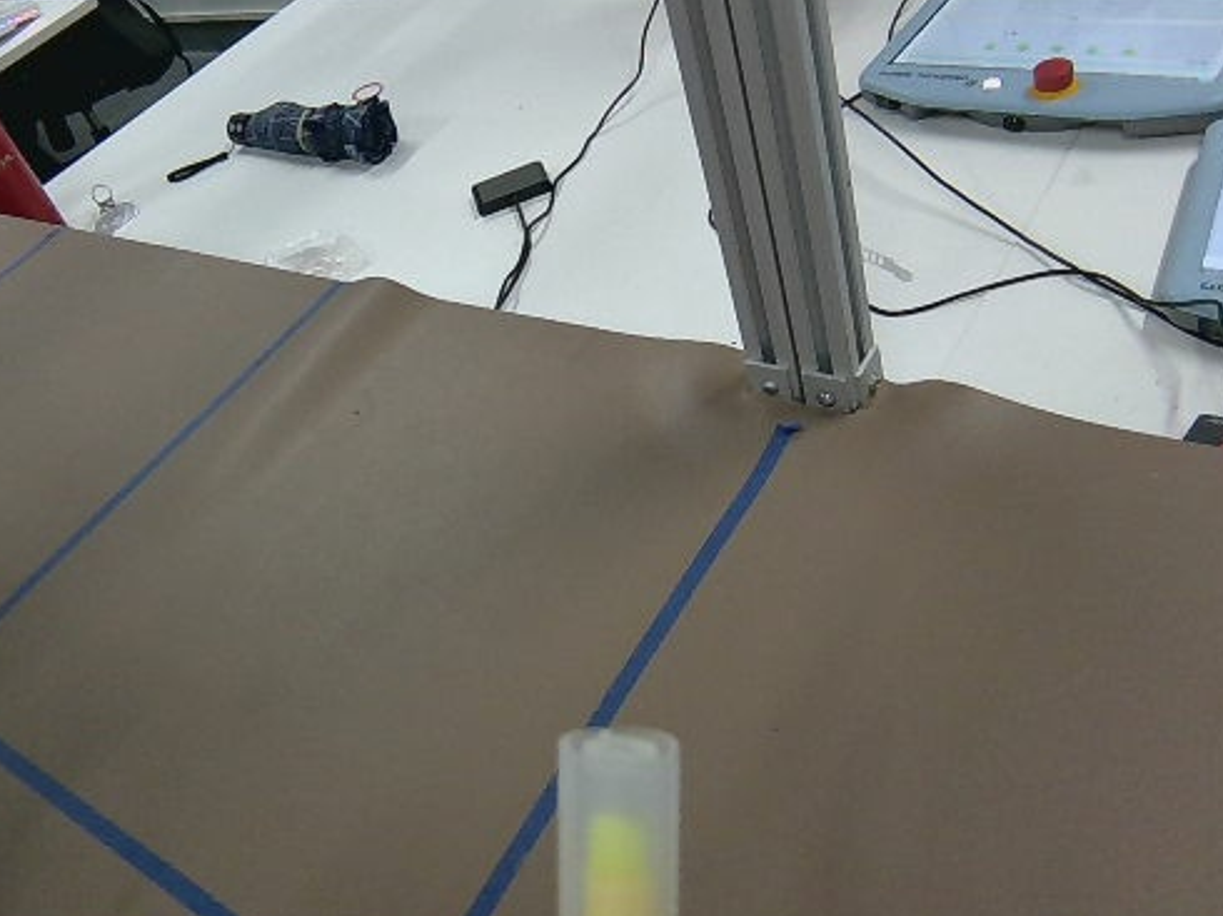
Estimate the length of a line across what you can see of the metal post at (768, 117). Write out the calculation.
True span ≈ 6.4 cm
Edge pixels: (695, 128), (838, 107)
Span in the image = √((838 - 695)² + (128 - 107)²) = 145 px
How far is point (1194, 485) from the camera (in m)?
0.515
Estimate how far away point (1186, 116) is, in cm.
84.0
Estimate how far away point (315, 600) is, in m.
0.638
